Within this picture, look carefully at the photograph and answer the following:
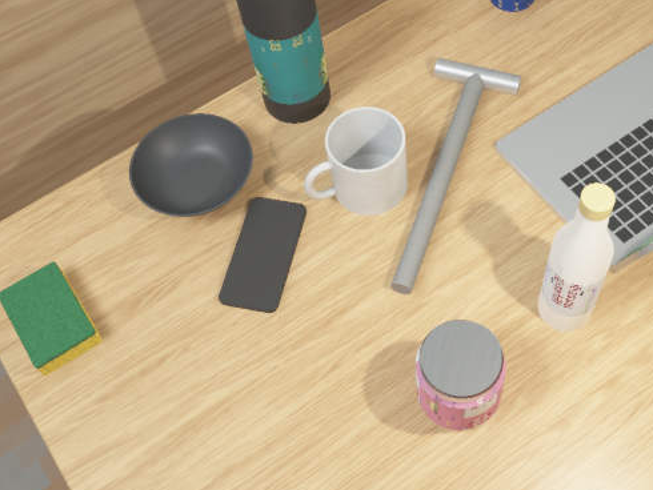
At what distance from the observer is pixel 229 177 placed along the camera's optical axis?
1.086 metres

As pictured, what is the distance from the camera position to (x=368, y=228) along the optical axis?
1035mm

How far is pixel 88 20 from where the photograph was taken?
47.35 inches

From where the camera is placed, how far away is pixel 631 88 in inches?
42.50

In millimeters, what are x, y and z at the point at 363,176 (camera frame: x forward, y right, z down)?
(970, 41, -77)

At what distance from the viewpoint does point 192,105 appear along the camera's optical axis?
1.444 meters

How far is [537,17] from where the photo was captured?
3.832 ft

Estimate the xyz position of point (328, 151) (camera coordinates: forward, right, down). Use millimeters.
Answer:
(981, 2, -106)

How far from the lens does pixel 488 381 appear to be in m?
0.827

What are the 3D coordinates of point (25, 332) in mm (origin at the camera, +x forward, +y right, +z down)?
(985, -329, 96)

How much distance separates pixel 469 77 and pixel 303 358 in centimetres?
42.1

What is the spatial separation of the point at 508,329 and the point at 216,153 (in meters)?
0.426

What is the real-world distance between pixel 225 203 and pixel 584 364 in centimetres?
44.6

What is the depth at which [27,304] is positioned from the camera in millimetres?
1002

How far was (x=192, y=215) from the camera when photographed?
1.022 m

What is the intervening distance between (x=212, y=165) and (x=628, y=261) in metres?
0.514
